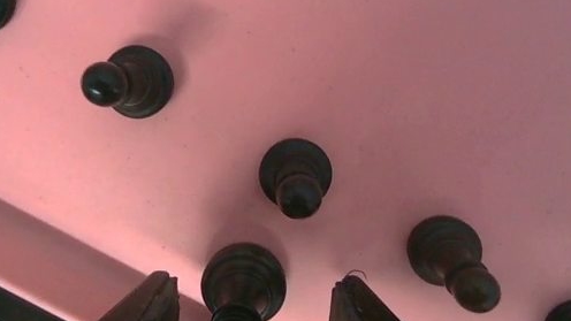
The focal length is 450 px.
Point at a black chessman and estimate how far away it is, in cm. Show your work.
Pixel: (443, 244)
Edge pixels: (414, 230), (500, 289)
Span in pixels = √((500 - 414)² + (289 - 230)²) = 104 px
Real span ≈ 2.2 cm
Depth = focal length × real span / span in pixels = 450 × 2.2 / 104 = 9.5 cm
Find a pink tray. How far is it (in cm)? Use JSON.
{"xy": [412, 18], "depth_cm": 9.3}
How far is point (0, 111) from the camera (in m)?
0.105
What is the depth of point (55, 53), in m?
0.101
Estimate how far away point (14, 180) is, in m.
0.108
